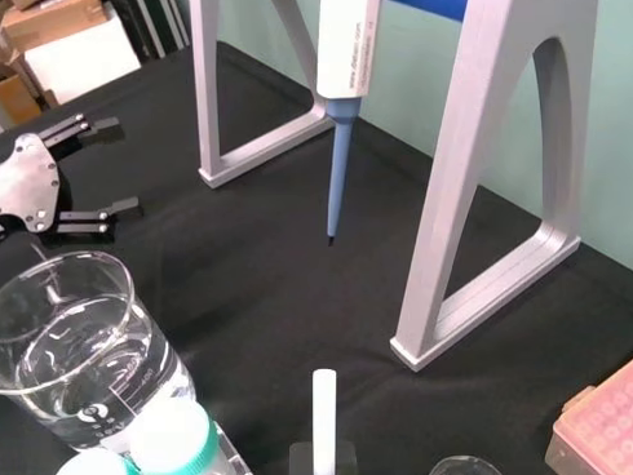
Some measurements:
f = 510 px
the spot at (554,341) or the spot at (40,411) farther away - The spot at (554,341).
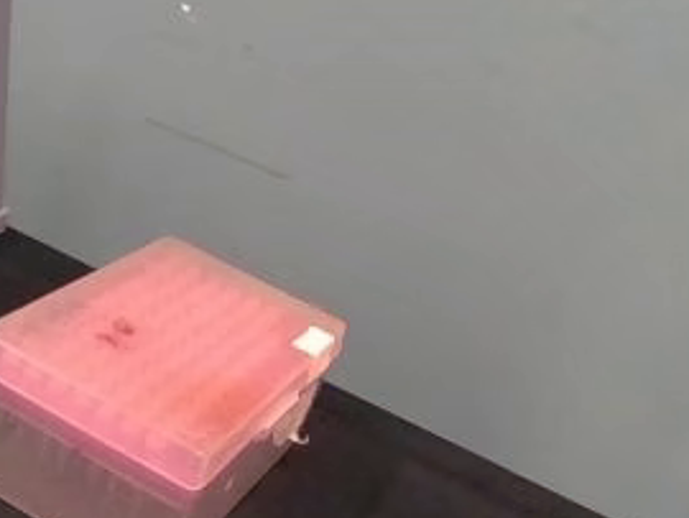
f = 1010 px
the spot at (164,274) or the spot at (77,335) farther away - The spot at (164,274).
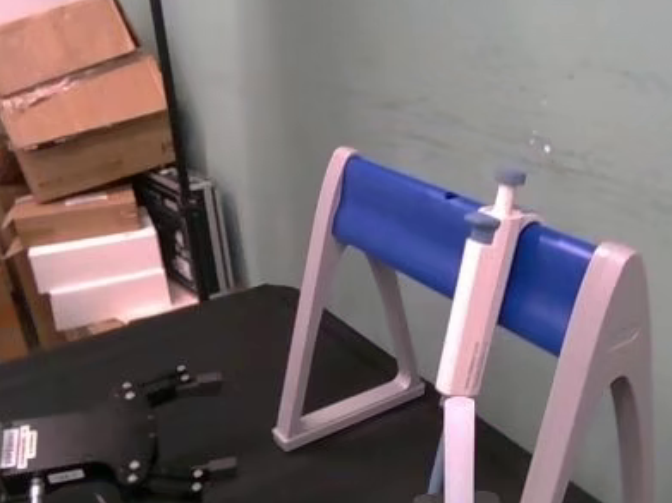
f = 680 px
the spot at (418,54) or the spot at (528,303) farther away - The spot at (418,54).
